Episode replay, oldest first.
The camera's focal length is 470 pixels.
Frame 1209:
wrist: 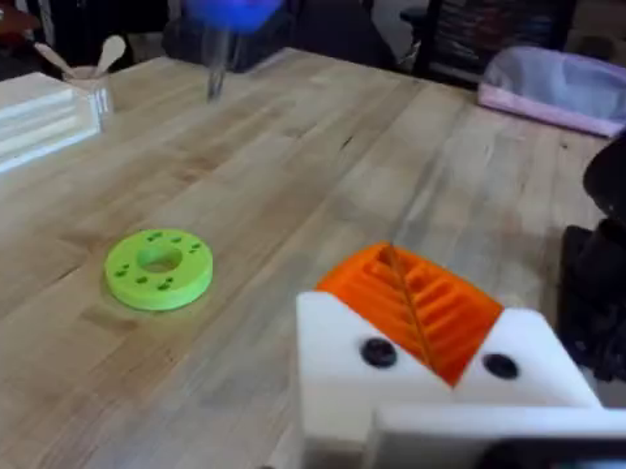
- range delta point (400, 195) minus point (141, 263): 0.168 m.
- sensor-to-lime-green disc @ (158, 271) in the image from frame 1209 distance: 0.405 m.
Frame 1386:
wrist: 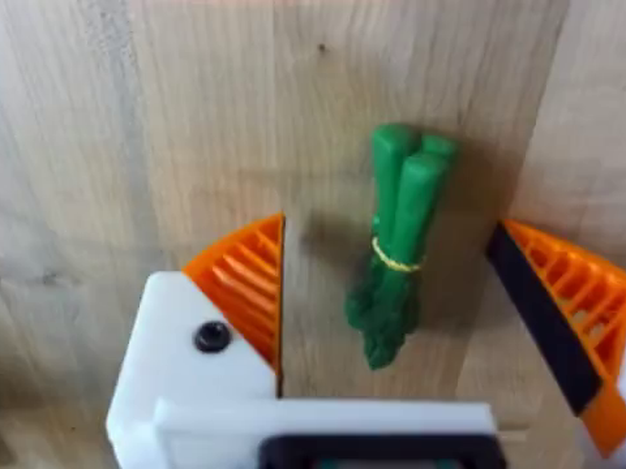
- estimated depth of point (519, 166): 0.188 m.
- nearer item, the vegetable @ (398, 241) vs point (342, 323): The vegetable @ (398, 241).
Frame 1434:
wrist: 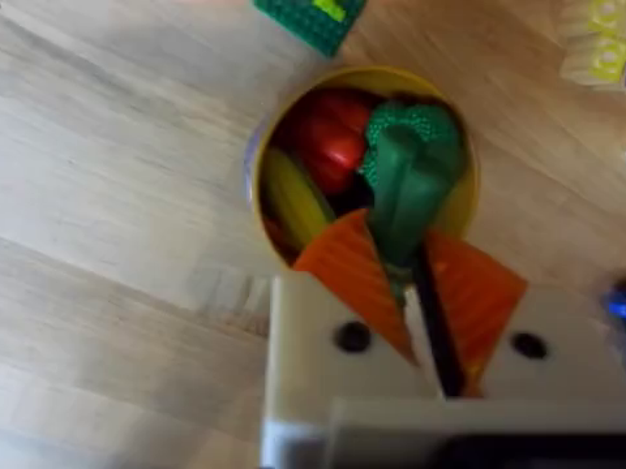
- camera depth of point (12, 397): 0.334 m.
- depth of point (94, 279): 0.340 m.
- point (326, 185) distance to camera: 0.326 m.
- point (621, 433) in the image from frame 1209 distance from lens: 0.085 m.
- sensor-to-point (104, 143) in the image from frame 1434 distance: 0.330 m.
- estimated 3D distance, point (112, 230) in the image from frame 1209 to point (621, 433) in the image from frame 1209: 0.442 m.
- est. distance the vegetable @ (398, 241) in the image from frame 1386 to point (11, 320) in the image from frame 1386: 0.196 m.
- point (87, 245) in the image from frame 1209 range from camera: 0.427 m.
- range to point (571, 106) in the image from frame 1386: 0.180 m.
